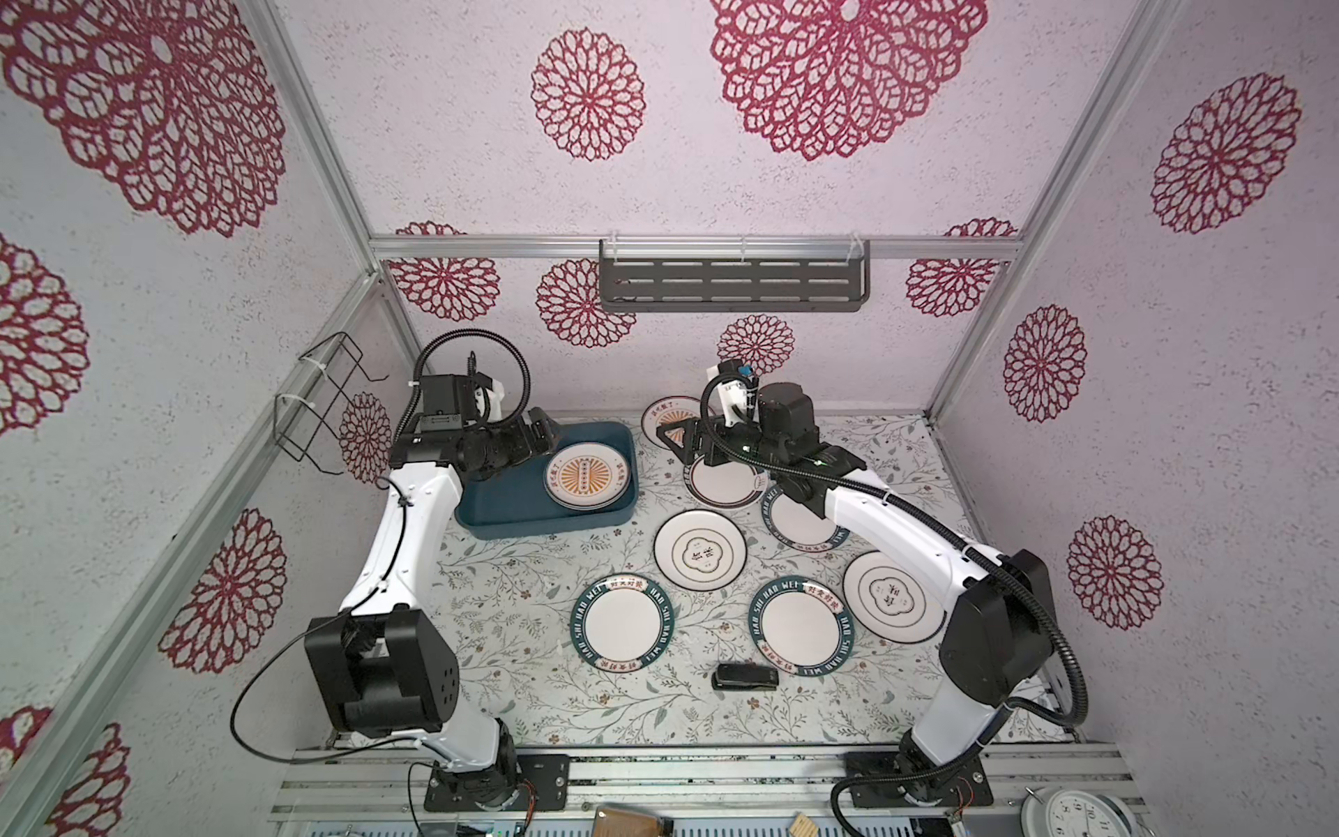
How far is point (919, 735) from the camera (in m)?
0.65
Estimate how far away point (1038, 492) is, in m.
0.96
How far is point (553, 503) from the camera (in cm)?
105.5
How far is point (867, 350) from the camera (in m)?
1.17
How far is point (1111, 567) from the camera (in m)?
0.80
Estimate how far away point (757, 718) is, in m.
0.82
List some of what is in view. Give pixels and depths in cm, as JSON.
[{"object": "white plate cloud emblem", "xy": [697, 550], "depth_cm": 100.4}, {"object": "black small device", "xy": [727, 676], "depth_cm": 81.8}]
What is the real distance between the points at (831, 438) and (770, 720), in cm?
64.5
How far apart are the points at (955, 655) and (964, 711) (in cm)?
10.9
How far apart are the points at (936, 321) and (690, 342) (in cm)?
52.4
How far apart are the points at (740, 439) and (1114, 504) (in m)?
0.60
